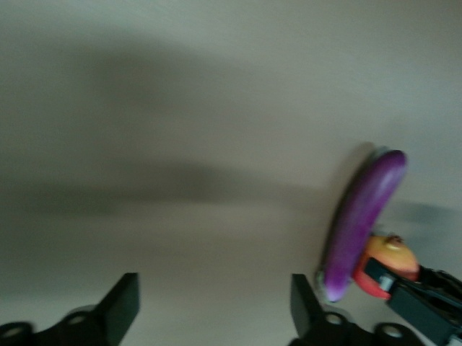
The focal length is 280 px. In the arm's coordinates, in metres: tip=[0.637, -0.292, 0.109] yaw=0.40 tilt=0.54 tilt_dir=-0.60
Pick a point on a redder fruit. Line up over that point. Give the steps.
Redder fruit: at (388, 250)
Spot straight below the gripper: (183, 183)
Gap right in the picture: about 0.232 m
Gap up in the picture: about -0.118 m
Picture right, in the arm's axes = (cos(yaw), sin(yaw)) = (cos(0.40), sin(0.40)) = (0.921, 0.389)
Picture up, in the arm's axes = (-sin(yaw), cos(yaw)) = (-0.389, 0.921)
Move = gap right * picture right + gap up * picture up = 0.232 * (0.921, 0.389) + (-0.118) * (-0.389, 0.921) = (0.260, -0.018) m
Target = tip + move = (0.637, -0.292) + (0.260, -0.018) = (0.897, -0.310) m
Length of the move = sqrt(0.260^2 + (-0.018)^2) = 0.261 m
Lined up to begin with (within 0.02 m)? 0.261 >= 0.02, so no
